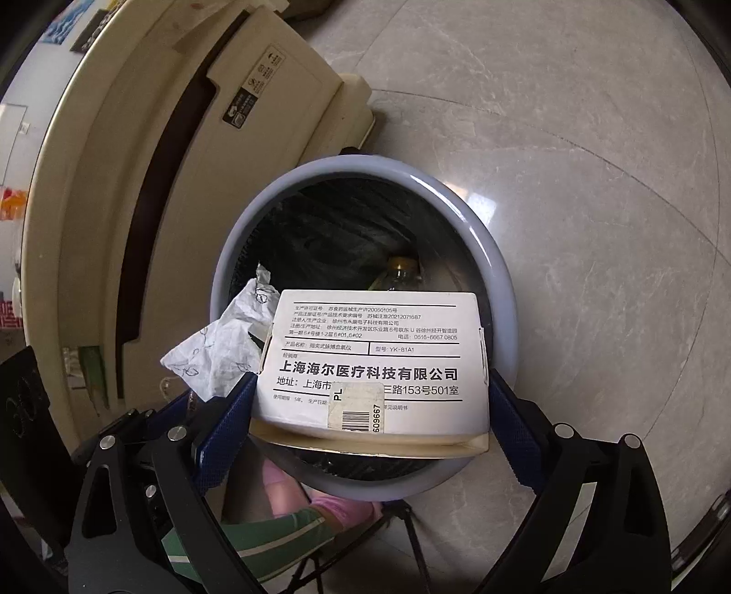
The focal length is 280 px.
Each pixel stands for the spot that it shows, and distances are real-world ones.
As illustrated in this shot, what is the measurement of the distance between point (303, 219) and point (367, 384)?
0.576 ft

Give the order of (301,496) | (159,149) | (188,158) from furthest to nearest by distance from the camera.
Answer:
1. (301,496)
2. (188,158)
3. (159,149)

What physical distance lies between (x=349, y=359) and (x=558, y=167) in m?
0.410

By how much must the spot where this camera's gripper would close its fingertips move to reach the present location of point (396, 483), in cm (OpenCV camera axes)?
(1.6, 8.3, 2.3)

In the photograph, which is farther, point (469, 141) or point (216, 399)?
point (469, 141)

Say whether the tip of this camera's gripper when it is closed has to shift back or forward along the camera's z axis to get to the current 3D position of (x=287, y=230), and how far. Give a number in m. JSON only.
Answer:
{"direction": "forward", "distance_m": 0.105}

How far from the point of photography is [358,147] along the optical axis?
440mm

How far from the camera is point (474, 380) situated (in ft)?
0.309

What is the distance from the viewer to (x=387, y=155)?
0.427 metres

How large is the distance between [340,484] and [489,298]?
16.1cm

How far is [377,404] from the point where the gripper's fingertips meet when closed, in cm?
3.8

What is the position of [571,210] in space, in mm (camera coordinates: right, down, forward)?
(282, -122, 304)

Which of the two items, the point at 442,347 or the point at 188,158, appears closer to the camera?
the point at 442,347

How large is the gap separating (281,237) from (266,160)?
0.161 m

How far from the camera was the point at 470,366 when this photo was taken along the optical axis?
9.7 centimetres

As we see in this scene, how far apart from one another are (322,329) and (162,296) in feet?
0.951

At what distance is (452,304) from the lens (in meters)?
0.114

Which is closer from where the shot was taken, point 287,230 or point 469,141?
point 287,230

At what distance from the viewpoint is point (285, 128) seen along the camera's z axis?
31.4cm

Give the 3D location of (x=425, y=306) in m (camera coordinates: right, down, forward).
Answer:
(0.023, 0.003, 0.114)

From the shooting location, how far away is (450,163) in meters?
0.382

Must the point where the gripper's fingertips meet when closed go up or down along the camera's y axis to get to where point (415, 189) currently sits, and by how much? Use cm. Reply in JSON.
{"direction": "up", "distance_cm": 9.7}

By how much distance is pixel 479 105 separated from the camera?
356 millimetres

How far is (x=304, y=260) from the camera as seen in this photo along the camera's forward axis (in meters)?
0.278

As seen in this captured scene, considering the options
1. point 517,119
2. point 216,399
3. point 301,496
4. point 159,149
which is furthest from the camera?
point 301,496

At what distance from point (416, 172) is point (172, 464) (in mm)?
170

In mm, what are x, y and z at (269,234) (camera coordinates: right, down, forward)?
(-86, -55, 227)
